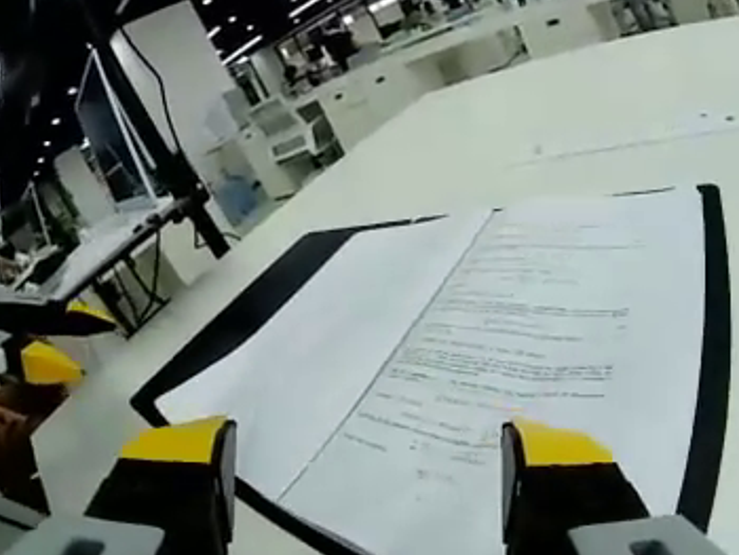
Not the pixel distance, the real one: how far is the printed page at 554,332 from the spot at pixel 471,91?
Roughly 0.816 meters.

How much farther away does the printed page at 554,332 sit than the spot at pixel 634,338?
Estimated 0.036 meters.

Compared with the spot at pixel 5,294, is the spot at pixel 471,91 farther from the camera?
yep

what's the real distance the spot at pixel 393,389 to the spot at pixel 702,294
Around 0.188 meters.

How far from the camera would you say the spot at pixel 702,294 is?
About 0.198 meters.

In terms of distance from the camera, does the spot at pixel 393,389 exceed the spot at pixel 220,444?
yep

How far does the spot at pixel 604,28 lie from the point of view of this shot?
Estimated at 2.070 meters.

